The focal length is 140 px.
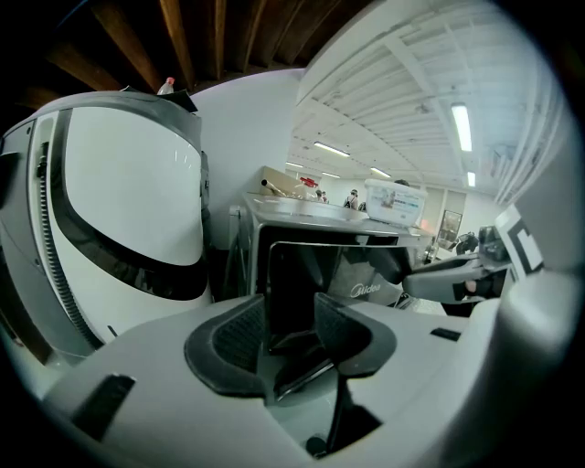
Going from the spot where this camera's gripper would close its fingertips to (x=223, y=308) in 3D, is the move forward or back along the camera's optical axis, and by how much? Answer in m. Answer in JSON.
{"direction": "back", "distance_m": 0.028}

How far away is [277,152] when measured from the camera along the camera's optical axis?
57.55 inches

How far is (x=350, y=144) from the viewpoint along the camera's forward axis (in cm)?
333.3

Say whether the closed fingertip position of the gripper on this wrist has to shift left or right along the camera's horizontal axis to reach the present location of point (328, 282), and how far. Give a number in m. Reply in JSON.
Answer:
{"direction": "right", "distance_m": 0.026}

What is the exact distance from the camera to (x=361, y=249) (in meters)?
0.123

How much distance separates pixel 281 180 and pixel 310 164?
4.146 m

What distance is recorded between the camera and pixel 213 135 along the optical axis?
104.8cm

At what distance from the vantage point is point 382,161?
3.797 m

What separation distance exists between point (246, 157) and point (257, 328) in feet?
5.041

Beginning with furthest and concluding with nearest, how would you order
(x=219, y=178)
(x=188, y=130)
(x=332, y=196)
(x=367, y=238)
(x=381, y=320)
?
(x=332, y=196) > (x=219, y=178) > (x=188, y=130) > (x=367, y=238) > (x=381, y=320)

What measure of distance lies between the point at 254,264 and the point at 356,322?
0.099 m

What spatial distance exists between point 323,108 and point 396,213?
286.9cm

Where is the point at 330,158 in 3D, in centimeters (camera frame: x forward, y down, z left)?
(437.5, -254.4, -136.6)

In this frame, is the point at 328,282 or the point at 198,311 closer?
the point at 198,311

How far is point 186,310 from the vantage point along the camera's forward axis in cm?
26.1

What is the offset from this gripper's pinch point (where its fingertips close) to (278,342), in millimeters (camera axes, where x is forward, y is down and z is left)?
(10, 61, 21)

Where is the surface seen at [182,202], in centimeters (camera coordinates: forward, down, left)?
(24.7, -6.2, 23.3)

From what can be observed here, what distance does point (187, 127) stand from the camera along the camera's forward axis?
0.222 metres

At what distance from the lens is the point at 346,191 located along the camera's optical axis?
5.391 metres

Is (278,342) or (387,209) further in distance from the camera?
(387,209)

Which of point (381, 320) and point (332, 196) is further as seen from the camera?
point (332, 196)

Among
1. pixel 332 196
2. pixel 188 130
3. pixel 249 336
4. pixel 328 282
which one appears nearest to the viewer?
pixel 249 336

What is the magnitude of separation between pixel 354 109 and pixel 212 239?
3.074m

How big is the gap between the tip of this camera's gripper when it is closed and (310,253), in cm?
3.6

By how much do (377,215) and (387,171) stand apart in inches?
234.21

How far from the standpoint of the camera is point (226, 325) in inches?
2.61

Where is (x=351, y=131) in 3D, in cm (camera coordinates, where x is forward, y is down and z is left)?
(263.6, -233.7, -140.0)
